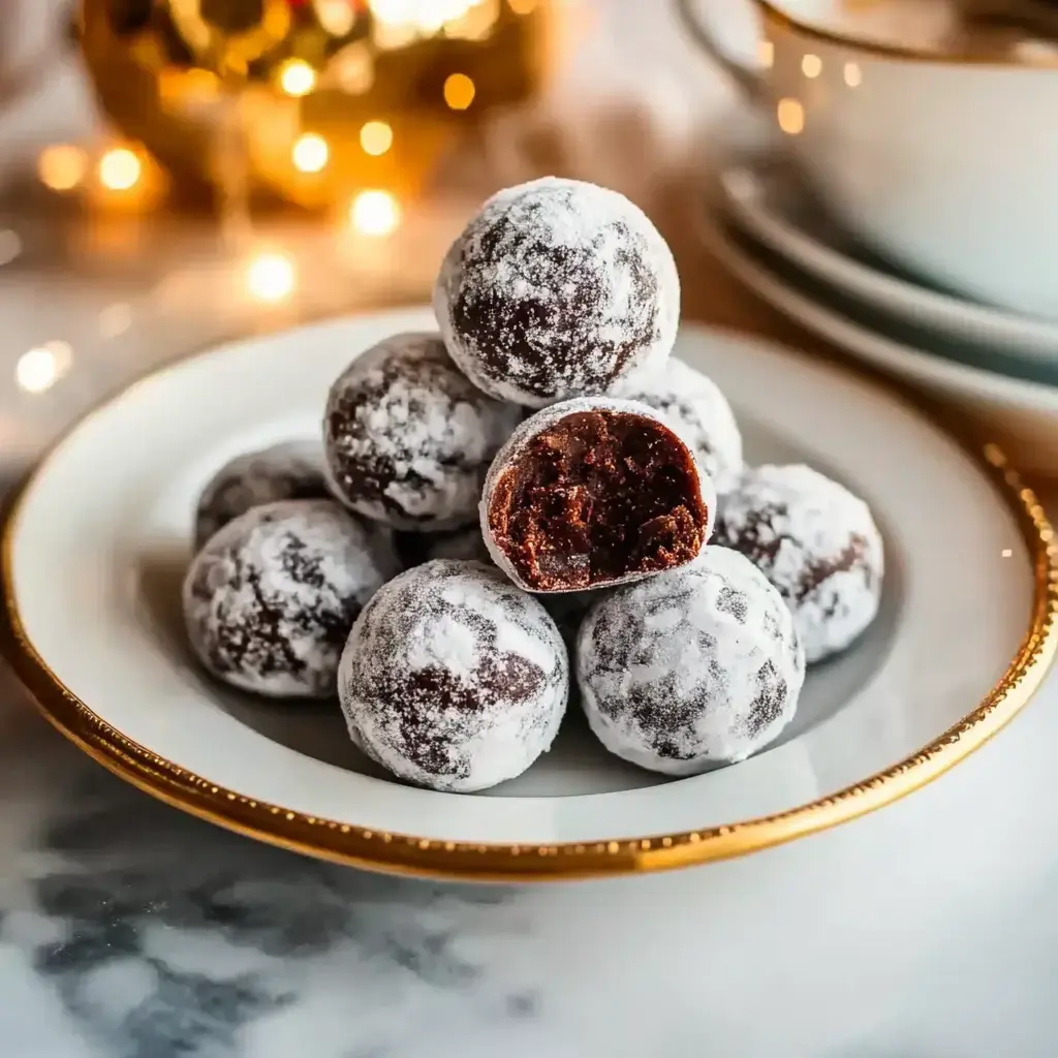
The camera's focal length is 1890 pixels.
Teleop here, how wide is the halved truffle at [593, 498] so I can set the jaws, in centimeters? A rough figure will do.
3
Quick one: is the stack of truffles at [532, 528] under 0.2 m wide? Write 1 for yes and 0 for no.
1
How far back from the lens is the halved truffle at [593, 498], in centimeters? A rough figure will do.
24
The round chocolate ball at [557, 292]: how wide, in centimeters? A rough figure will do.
3
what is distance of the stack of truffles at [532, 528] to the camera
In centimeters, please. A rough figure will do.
24
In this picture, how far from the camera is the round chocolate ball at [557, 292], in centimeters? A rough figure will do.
24
